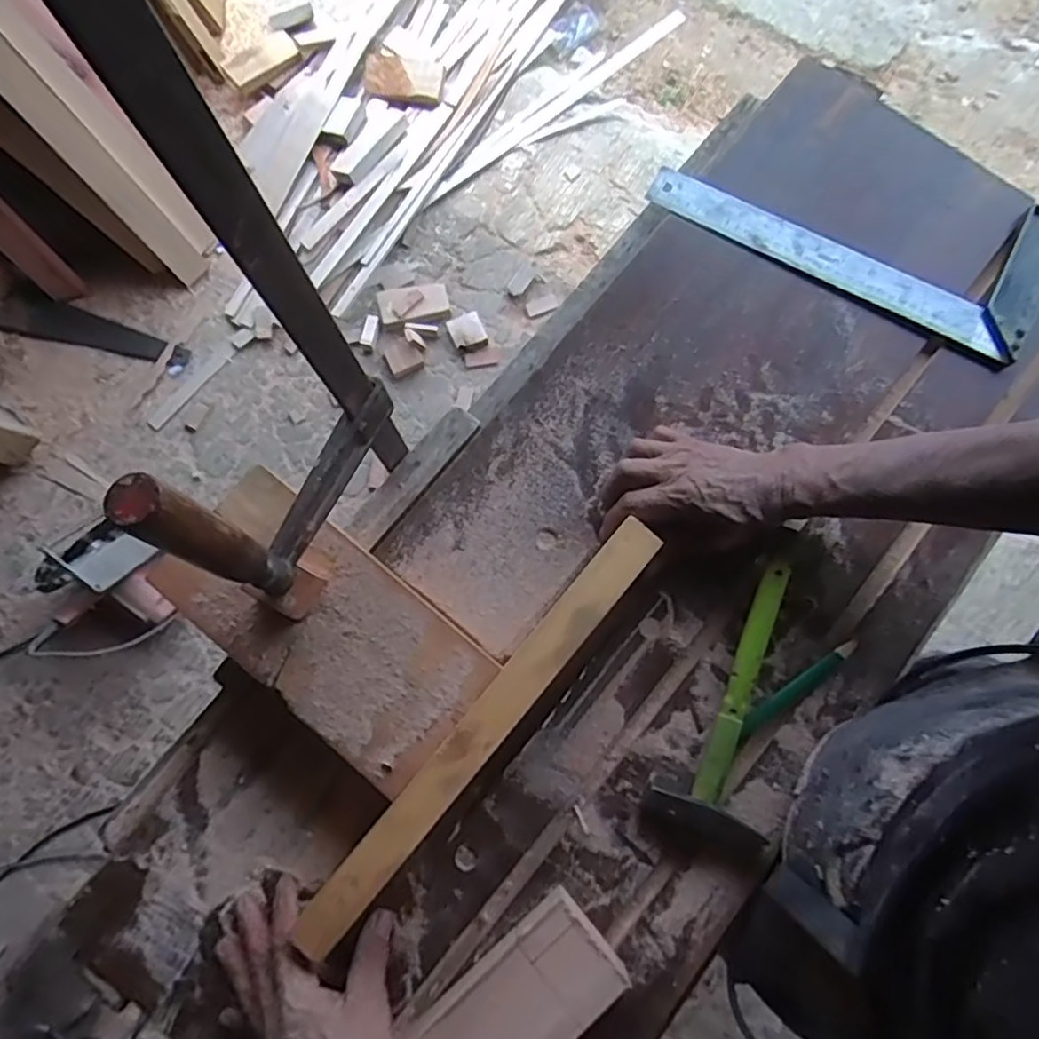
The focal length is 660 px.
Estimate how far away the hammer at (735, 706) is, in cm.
51.1
